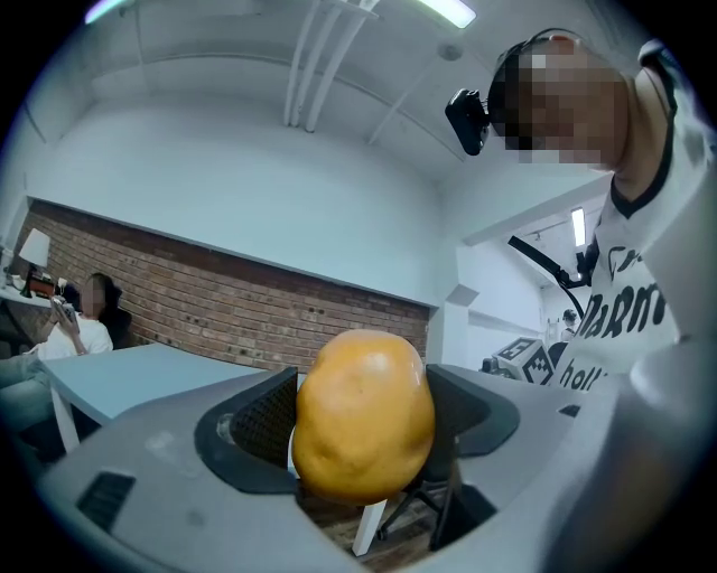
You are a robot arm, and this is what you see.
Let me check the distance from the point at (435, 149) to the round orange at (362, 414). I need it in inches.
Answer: about 90.8 in
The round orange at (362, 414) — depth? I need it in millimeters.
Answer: about 58 mm
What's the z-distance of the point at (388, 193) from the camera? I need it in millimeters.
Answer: about 1499 mm
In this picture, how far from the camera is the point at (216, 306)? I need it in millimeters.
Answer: about 867 mm
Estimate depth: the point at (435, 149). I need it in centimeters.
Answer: about 150.8 cm
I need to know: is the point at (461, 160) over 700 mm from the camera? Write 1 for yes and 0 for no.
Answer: 1
